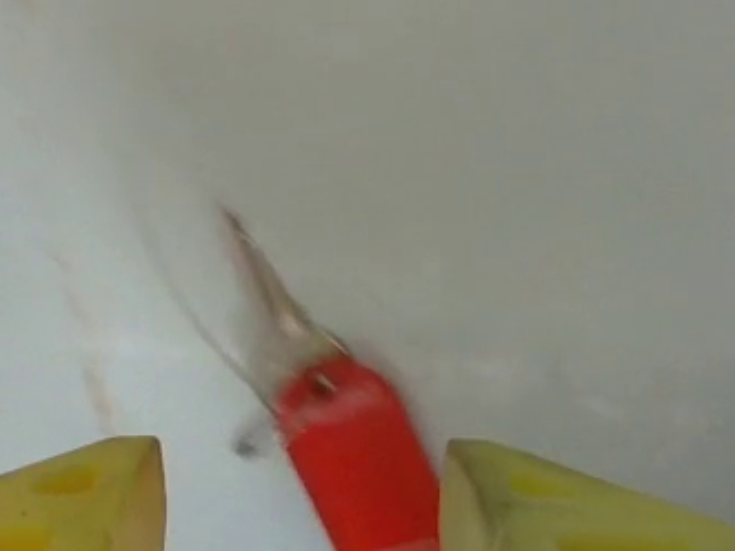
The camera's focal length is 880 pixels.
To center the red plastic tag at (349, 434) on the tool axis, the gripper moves 1 cm to the right and 3 cm down.
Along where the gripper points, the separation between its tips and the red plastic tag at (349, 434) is 4 cm.
